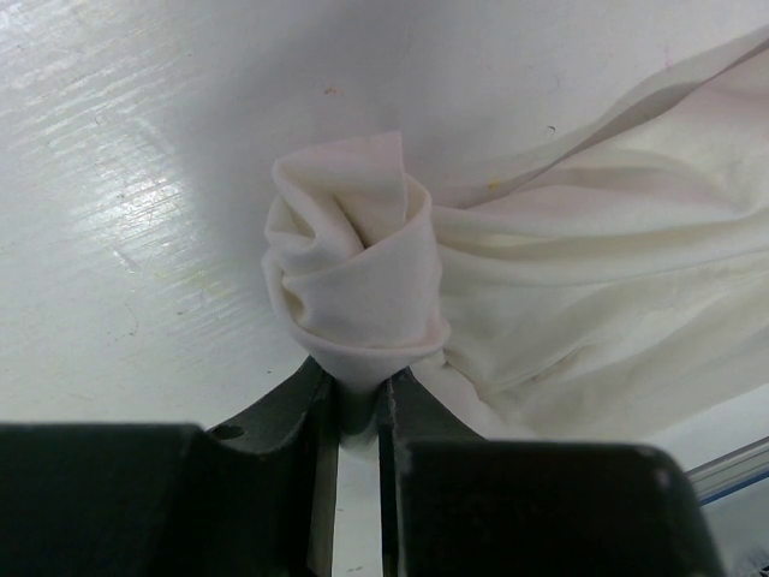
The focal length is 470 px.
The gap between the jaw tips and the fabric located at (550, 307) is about 3 in.
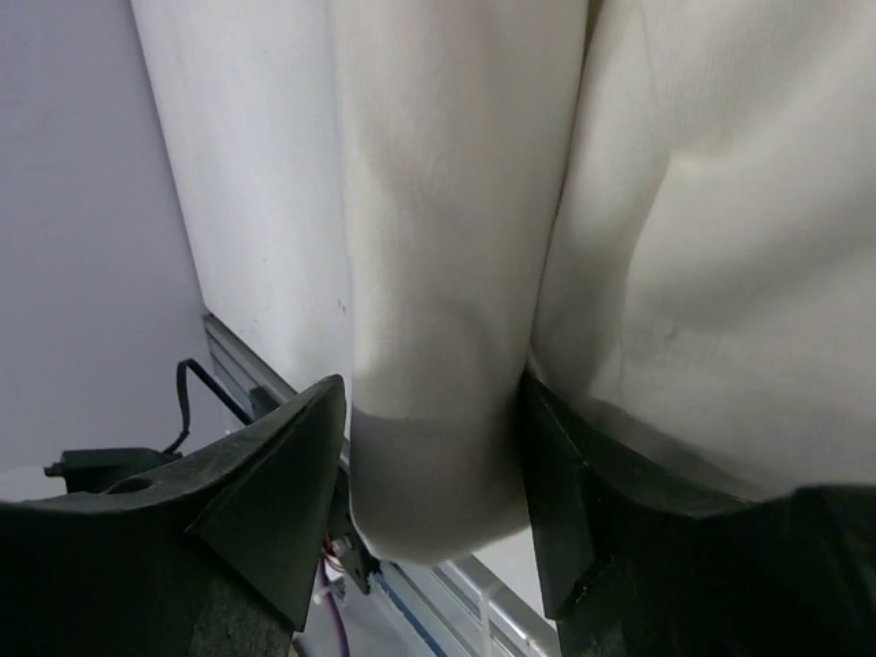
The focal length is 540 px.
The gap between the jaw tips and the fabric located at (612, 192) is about 3 in.
